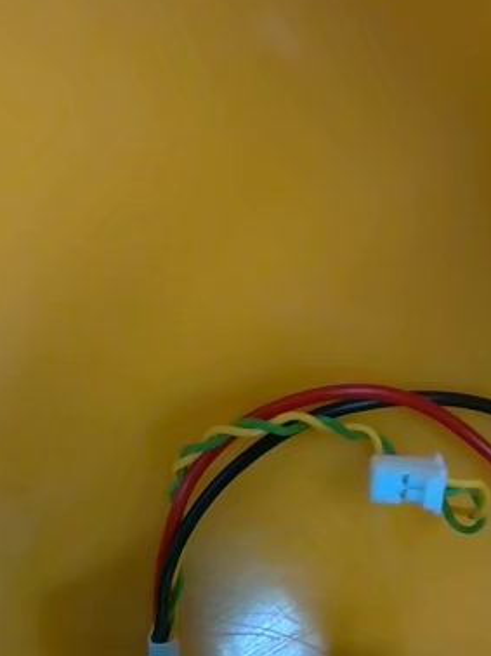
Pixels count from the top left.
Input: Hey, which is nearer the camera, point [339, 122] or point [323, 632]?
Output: point [339, 122]
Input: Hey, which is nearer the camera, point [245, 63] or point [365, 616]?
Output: point [245, 63]
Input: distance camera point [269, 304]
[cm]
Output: 8.9
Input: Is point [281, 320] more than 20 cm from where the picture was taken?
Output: No
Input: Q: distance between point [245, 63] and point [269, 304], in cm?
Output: 2.9
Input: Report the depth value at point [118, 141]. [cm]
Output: 8.2
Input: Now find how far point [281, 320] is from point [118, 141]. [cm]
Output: 3.0
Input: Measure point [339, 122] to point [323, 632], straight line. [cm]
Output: 7.6
